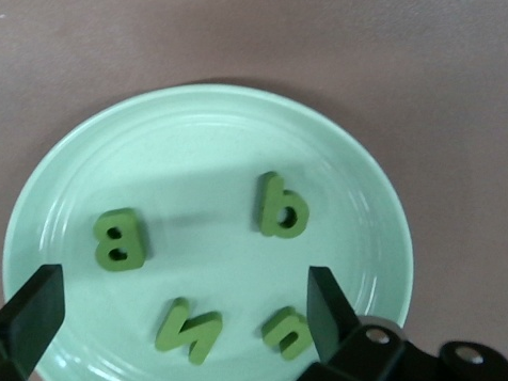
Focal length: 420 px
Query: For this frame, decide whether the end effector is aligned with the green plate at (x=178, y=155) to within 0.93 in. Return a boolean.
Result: false
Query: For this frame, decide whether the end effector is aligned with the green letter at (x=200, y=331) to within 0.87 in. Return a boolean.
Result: false
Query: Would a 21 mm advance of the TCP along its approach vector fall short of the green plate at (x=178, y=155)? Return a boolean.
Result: true
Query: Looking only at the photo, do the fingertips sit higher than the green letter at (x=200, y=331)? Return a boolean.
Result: True.
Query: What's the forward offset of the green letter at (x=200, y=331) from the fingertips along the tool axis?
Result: 57 mm forward.
